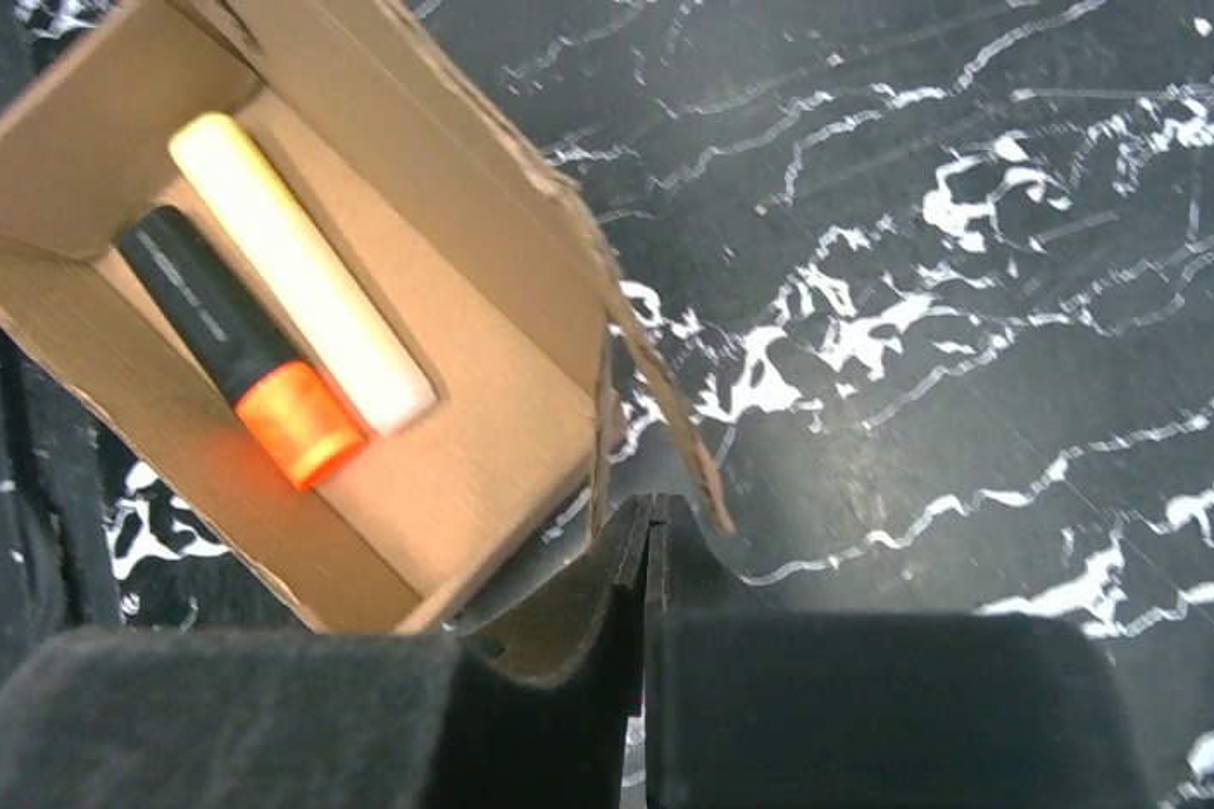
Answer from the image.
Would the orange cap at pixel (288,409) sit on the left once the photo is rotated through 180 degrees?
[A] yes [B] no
[B] no
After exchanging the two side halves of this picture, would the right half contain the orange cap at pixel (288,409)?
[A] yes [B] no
[A] yes
